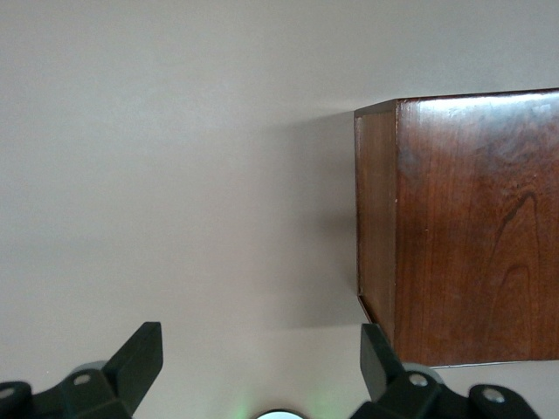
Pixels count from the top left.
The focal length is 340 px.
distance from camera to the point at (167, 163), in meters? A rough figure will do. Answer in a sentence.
The point at (167, 163) has a depth from the camera of 0.59 meters.
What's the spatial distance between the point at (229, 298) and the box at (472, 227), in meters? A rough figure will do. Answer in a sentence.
Measured point to point, the point at (229, 298) and the box at (472, 227) are 0.44 meters apart.
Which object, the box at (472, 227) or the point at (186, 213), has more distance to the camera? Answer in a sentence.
Looking at the box at (472, 227) and the point at (186, 213), the one further back is the point at (186, 213).
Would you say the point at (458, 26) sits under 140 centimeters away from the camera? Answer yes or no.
yes
